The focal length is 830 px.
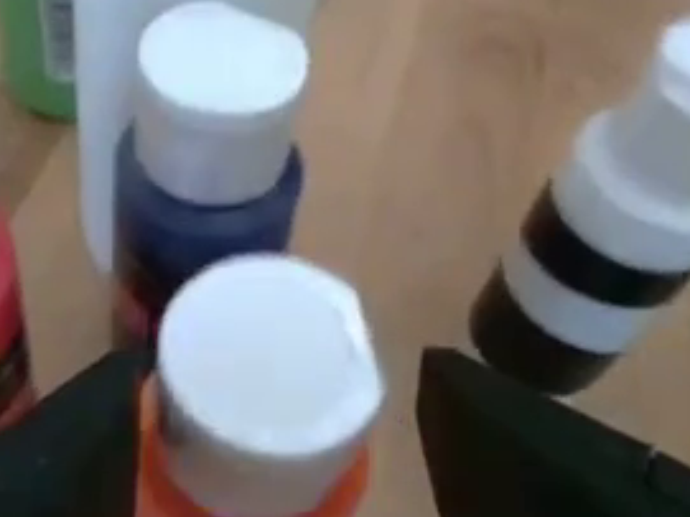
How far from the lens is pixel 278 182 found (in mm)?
141

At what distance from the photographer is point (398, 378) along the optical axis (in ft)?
0.697

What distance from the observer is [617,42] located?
1.061ft

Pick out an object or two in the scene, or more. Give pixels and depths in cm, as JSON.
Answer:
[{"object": "orange bottle", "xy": [253, 446], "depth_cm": 8.9}]

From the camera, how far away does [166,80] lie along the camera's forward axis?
12.0 cm

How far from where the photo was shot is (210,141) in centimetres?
12.2

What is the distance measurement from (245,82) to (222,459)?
5.8 centimetres

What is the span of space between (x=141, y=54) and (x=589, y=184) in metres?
0.087

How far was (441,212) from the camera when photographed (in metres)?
0.252

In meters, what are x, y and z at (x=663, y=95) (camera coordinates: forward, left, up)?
(0.148, -0.052, 0.027)

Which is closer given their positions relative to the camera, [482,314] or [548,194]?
[548,194]

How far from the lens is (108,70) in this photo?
0.166 metres

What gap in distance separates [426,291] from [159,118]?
0.124m

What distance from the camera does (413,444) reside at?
20.2 cm

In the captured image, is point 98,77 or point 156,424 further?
point 98,77

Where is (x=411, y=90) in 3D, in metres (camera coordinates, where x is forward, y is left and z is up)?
(0.284, -0.021, 0.056)

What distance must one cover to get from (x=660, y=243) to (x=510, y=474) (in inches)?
3.51

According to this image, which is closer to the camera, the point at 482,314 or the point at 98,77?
the point at 98,77
